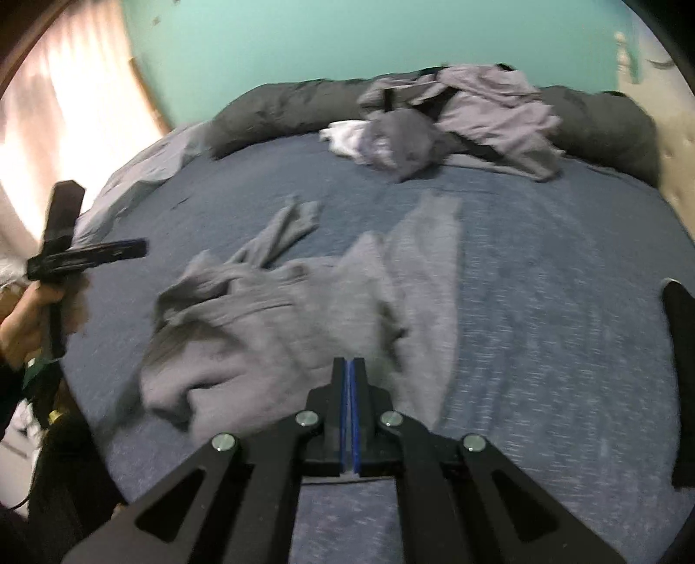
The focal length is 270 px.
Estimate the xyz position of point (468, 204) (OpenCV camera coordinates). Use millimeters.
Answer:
(221, -168, 428)

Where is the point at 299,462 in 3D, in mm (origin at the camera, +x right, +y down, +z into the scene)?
(-13, 47, 64)

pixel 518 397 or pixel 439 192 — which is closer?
pixel 518 397

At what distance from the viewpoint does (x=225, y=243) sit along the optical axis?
19.33 inches

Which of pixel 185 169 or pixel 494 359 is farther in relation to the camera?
pixel 185 169

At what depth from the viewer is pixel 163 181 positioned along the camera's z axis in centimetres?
97.5

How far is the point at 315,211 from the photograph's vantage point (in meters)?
0.49

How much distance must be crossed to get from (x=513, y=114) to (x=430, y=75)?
30.0 cm

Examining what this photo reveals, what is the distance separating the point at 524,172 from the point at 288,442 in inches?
26.21

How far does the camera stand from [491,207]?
1.351 ft

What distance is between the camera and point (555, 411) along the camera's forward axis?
0.19 metres

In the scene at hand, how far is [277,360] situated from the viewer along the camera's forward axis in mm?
159

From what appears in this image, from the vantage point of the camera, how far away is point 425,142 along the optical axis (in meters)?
0.47

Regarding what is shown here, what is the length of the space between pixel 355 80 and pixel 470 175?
0.70m

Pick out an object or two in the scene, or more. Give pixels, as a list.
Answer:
- hoodie (282, 329)

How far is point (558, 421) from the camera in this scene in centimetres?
18.2

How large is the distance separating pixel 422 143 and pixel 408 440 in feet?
1.83

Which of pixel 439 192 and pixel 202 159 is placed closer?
pixel 439 192
